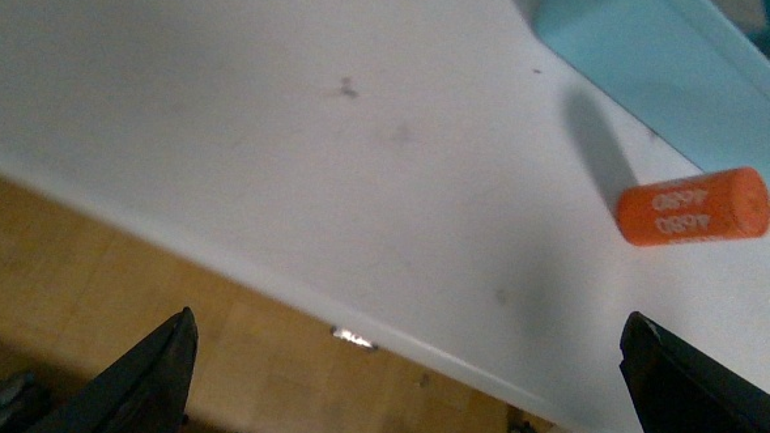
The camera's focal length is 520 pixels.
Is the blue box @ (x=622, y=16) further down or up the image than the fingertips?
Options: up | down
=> up
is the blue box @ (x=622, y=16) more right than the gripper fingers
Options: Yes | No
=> Yes
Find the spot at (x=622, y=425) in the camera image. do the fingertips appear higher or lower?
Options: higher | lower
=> higher
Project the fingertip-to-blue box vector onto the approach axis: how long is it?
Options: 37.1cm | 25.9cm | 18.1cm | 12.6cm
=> 25.9cm
